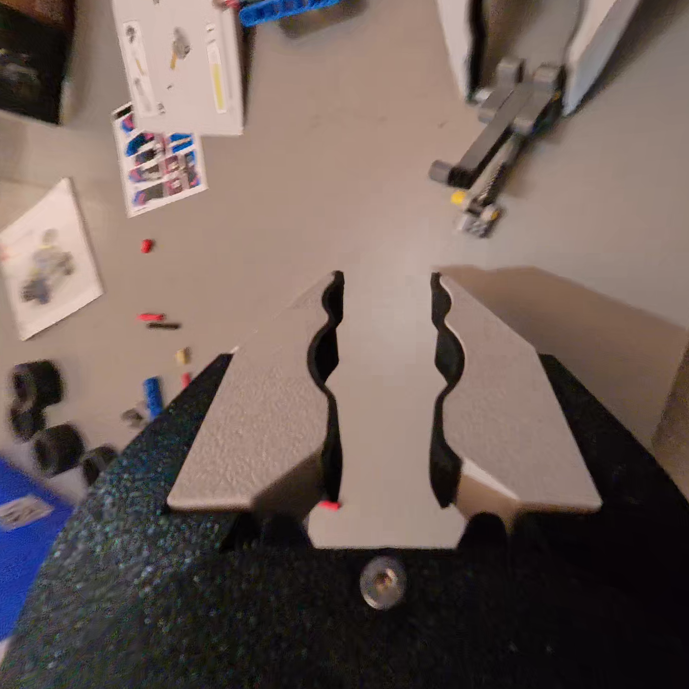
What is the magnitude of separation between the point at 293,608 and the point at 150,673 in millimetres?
16

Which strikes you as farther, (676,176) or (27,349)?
(27,349)

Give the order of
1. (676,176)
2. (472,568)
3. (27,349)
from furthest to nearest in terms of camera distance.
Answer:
(27,349)
(676,176)
(472,568)

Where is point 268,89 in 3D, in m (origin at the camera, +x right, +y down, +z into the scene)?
(-0.044, -0.153, 0.226)

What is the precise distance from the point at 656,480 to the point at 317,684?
2.39 inches

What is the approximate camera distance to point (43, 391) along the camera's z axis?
14.95 inches

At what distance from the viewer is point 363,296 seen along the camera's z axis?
21.4 cm

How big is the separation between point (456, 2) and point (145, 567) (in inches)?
7.45

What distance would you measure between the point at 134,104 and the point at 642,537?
0.359 metres

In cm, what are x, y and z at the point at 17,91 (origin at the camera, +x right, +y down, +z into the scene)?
(-23.9, -19.0, 30.4)

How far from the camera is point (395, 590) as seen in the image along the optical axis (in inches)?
2.12

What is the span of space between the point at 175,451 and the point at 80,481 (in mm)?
402

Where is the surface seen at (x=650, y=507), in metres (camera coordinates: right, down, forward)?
(0.050, 0.026, 0.059)

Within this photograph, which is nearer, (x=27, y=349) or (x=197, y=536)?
(x=197, y=536)

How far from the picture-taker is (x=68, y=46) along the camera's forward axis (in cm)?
31.7

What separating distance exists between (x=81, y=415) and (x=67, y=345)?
0.212 feet

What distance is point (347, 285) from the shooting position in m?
0.219

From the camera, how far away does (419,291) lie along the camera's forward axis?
0.197 metres

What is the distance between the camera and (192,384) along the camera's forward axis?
0.300ft

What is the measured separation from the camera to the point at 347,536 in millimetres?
246

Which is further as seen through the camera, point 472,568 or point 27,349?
point 27,349

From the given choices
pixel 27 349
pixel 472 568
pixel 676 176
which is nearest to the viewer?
pixel 472 568

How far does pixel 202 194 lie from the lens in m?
0.267
